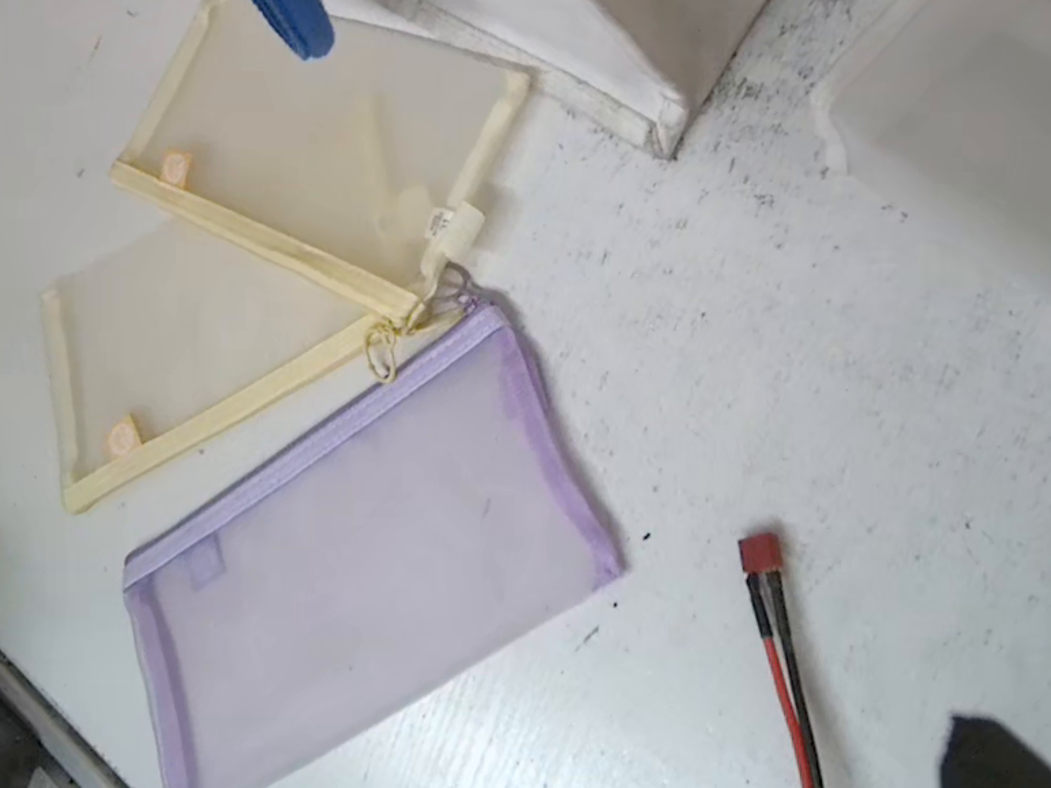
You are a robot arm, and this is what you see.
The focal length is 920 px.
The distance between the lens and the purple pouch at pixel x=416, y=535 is fifteen inches.
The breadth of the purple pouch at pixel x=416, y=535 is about five inches.
